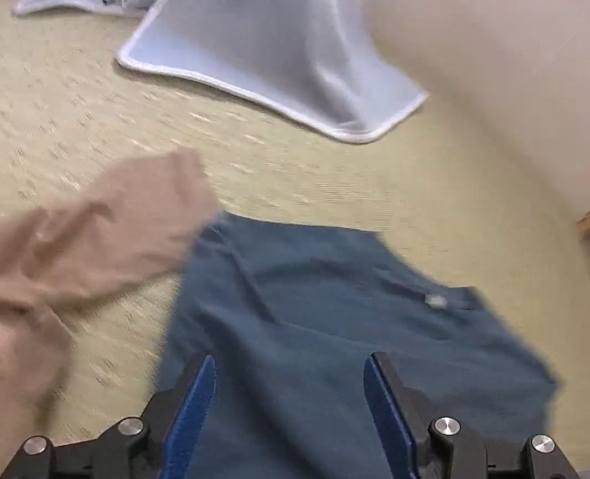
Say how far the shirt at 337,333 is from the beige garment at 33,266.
22.6 cm
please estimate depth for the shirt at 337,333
25.8 cm
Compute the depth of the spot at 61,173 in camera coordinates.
22.3 cm
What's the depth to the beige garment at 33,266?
16.9 cm
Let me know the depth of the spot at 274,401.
20.3 cm
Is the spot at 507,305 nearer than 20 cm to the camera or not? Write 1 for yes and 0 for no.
0
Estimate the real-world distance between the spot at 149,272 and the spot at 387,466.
22.7 cm
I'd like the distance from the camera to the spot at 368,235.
32.7 cm
